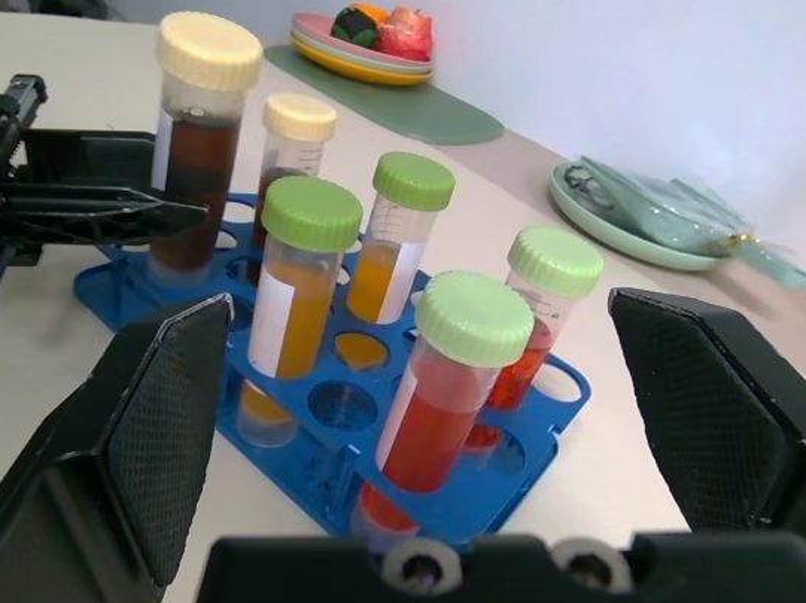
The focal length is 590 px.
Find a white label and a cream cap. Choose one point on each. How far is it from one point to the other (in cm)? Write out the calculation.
White label: at (274, 295), depth: about 21.6 cm
Cream cap: at (204, 49), depth: about 21.2 cm
Gap across the image: about 9.3 cm
Depth gap = 21.6 - 21.2 = 0.4 cm
Total distance = sqrt(gap across the image^2 + depth gap^2) = sqrt(9.3^2 + 0.4^2) = 9.3 cm
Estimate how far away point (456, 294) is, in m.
0.178
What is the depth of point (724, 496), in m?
0.071
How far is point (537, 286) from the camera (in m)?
0.225
